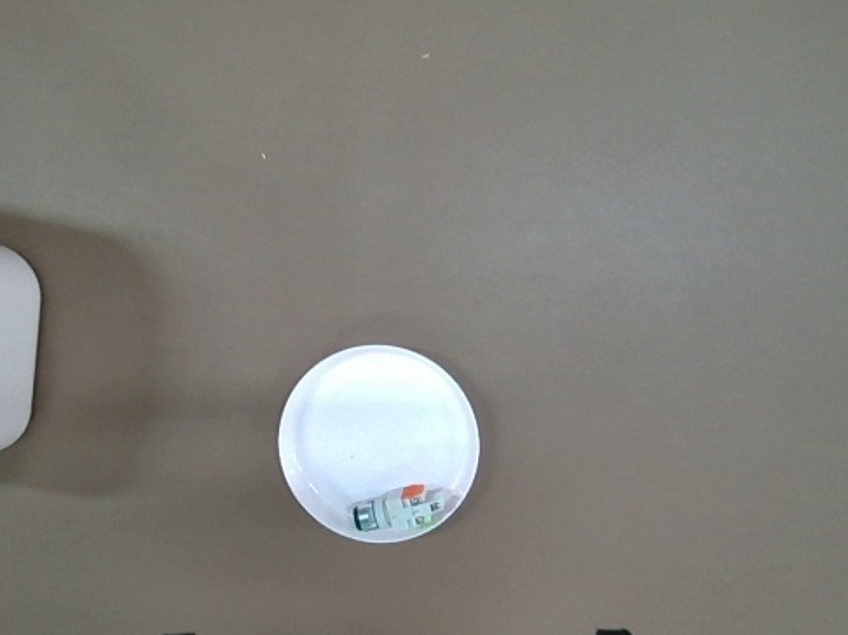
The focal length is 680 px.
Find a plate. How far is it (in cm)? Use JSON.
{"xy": [377, 423], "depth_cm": 62.7}
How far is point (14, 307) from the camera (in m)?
0.58
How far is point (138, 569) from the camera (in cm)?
67.0
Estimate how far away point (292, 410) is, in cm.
61.9
